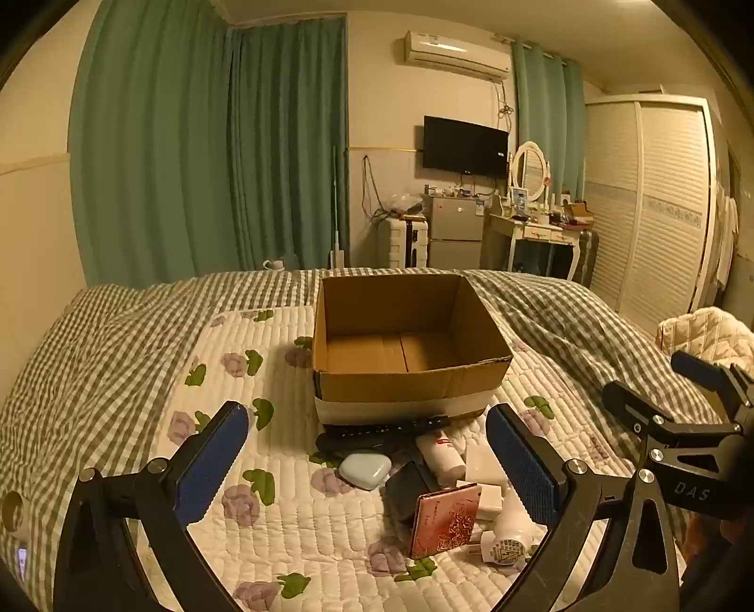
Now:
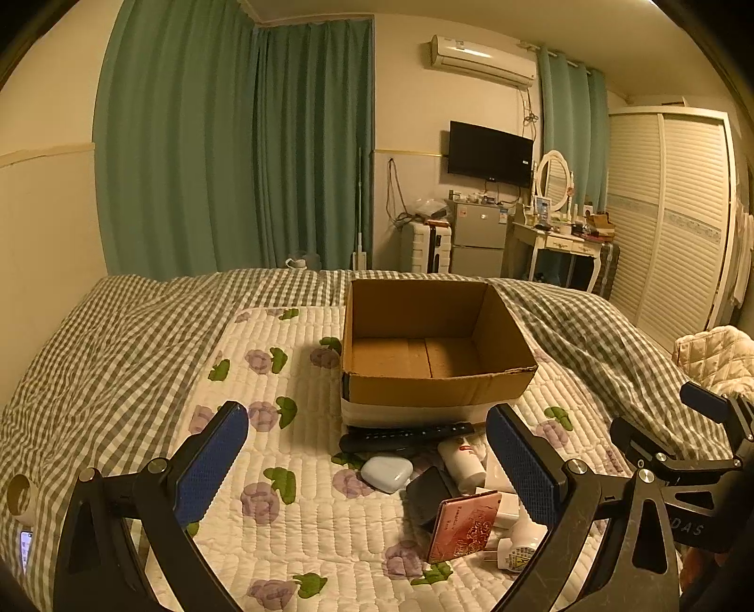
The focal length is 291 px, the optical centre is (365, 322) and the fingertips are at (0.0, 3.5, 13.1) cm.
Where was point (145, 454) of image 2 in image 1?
[127, 462]
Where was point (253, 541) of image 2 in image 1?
[237, 543]
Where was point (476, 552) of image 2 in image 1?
[461, 546]
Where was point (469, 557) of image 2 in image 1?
[453, 551]
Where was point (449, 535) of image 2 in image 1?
[430, 530]
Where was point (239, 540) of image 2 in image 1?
[223, 543]
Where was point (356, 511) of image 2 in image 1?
[336, 510]
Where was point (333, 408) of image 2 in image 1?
[309, 408]
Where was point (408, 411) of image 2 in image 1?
[384, 407]
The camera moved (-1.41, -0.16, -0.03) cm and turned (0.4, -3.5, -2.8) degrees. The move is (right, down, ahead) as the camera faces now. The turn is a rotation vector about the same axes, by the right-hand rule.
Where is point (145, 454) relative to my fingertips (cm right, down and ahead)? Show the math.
Same point in image 1: (127, 462)
Lens distortion: too large to triangulate
Estimated depth ≈ 20.7 cm
Right of the camera ≈ -22.3 cm
Down from the camera ≈ 13.4 cm
Offset = (right, down, depth) − fingertips = (-22.3, 13.4, 20.7) − (0.0, 3.5, 13.1) = (-22.3, 9.9, 7.6) cm
Between the fingers? no
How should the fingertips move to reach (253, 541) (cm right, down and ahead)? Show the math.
Same point in image 1: (237, 543)
Lens distortion: too large to triangulate
Estimated depth ≈ 20.0 cm
Right of the camera ≈ -10.5 cm
Down from the camera ≈ 20.6 cm
Offset = (right, down, depth) − fingertips = (-10.5, 20.6, 20.0) − (0.0, 3.5, 13.1) = (-10.5, 17.1, 6.9) cm
Between the fingers? no
